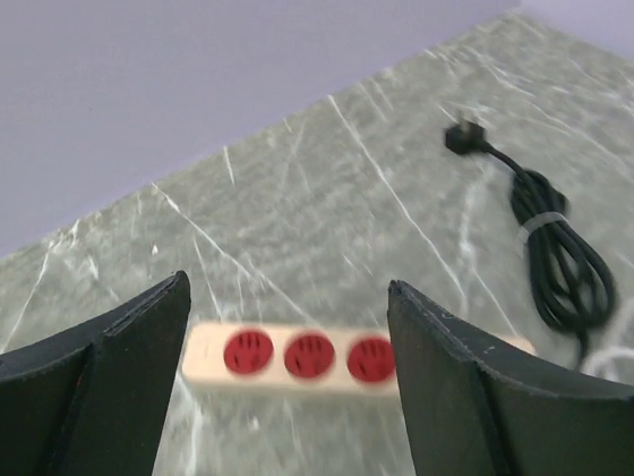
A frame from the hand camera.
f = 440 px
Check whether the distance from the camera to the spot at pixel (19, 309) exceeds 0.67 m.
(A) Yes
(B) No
(B) No
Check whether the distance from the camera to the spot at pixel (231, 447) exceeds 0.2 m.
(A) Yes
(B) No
(A) Yes
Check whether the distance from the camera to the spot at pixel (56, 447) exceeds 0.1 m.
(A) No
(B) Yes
(A) No
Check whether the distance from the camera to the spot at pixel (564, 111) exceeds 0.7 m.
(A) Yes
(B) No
(B) No
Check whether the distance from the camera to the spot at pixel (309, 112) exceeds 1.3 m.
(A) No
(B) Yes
(A) No
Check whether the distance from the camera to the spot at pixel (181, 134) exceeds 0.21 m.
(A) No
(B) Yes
(B) Yes
